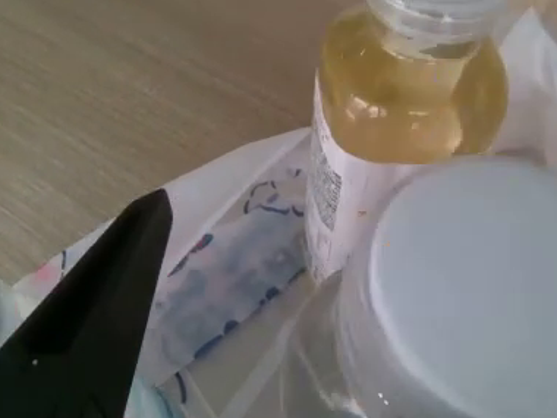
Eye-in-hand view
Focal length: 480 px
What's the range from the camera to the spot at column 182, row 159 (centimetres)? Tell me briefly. 30.1cm, roughly.
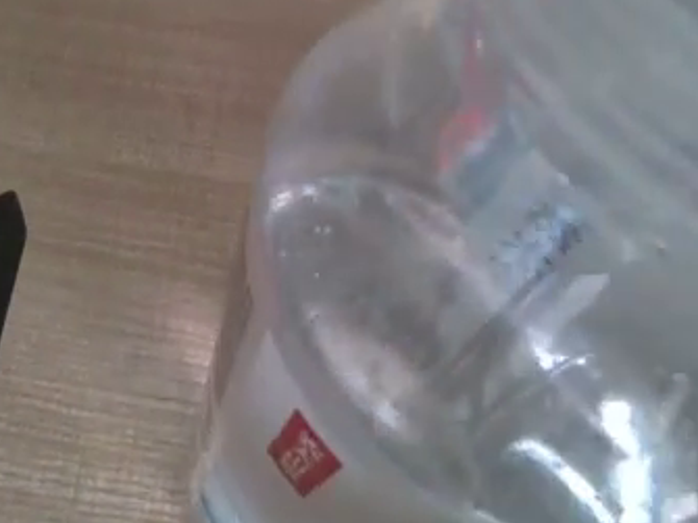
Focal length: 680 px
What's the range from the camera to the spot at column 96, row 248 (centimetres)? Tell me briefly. 21.1cm, roughly.
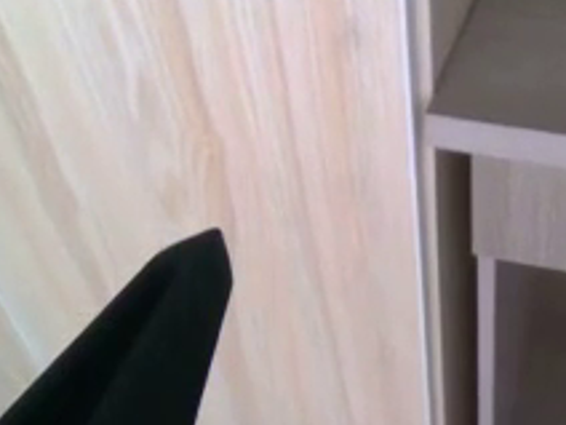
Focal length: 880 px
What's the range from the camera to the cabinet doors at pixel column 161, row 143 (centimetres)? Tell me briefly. 69.8cm, roughly.
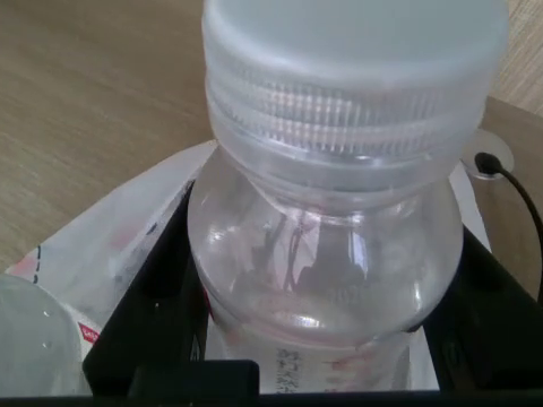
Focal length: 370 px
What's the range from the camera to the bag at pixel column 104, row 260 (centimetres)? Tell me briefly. 20.8cm, roughly.
